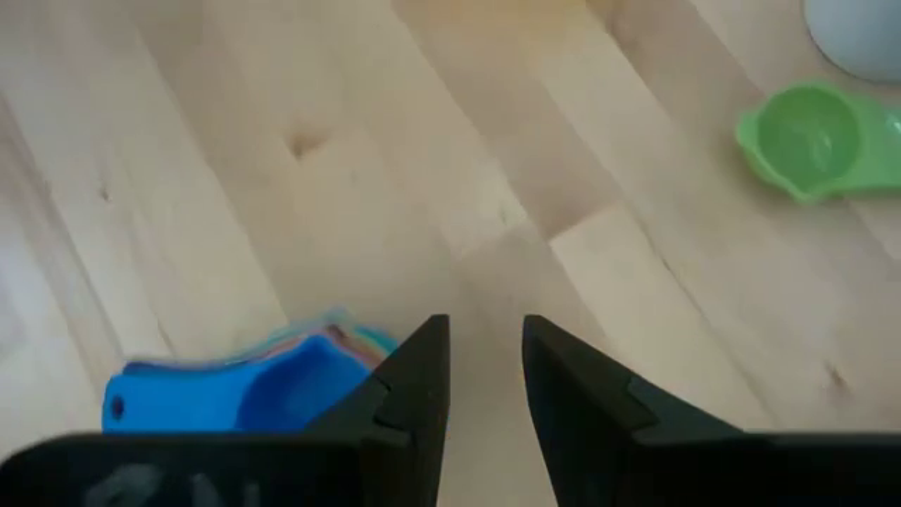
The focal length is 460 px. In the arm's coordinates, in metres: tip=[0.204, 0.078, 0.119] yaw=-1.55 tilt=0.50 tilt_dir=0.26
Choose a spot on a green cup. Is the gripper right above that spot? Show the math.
Green cup: at (821, 135)
Where the gripper would land: (506, 318)
Error right in the picture: about 0.156 m
Error up in the picture: about 0.089 m
Picture right, in the arm's axes = (cos(yaw), sin(yaw)) = (cos(-1.55), sin(-1.55)) = (0.021, -1.000)
Picture up, in the arm's axes = (-sin(yaw), cos(yaw)) = (1.000, 0.021)
Move = error right * picture right + error up * picture up = 0.156 * (0.021, -1.000) + 0.089 * (1.000, 0.021) = (0.092, -0.154) m
Goal = tip + move = (0.204, 0.078) + (0.092, -0.154) = (0.296, -0.076) m
Length of the move = sqrt(0.092^2 + (-0.154)^2) = 0.179 m
Lined up (within 0.02 m)? 0.179 >= 0.02, so no
